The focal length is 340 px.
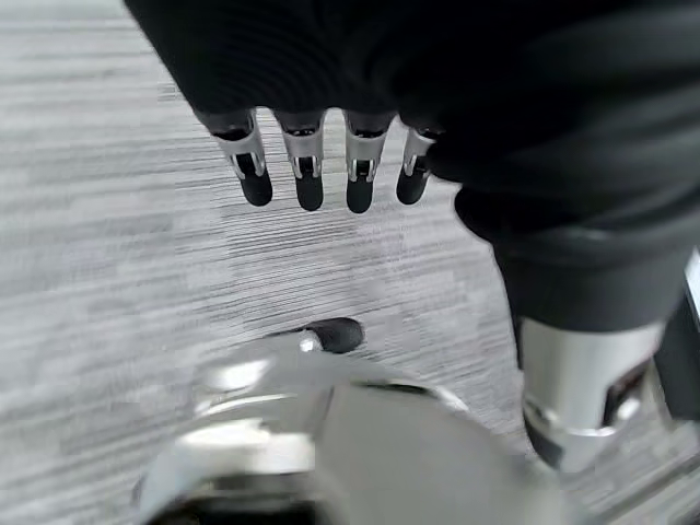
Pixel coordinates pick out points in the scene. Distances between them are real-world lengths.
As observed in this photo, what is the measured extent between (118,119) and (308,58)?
728 millimetres

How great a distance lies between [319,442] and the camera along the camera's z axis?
0.132m

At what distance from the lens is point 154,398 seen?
1.803 feet

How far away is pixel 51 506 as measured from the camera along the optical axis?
1.614ft

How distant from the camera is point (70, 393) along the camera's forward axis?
52.1cm

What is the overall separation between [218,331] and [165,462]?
0.483 meters

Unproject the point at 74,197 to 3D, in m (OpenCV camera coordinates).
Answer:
(-0.470, -0.141, 0.569)

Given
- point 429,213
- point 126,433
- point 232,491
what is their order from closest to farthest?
1. point 232,491
2. point 126,433
3. point 429,213

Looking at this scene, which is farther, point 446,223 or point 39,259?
point 446,223

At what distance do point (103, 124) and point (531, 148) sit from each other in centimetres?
77.1

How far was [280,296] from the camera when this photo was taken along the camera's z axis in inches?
24.90

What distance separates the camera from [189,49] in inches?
2.59

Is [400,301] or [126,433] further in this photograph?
[400,301]

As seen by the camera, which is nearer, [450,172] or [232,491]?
[450,172]

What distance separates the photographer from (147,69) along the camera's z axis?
63.8 centimetres

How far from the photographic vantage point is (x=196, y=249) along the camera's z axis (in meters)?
0.606

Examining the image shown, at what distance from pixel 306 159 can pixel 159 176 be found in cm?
57.1

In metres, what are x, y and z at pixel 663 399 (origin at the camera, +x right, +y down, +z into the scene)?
(0.772, 0.298, 0.857)

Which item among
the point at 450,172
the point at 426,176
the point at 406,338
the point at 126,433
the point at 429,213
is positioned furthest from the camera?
the point at 429,213

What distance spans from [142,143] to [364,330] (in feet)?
1.734

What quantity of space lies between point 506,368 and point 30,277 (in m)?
0.888

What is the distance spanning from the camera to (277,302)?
2.065 feet

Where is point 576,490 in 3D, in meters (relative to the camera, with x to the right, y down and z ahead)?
(0.481, 0.458, 0.747)
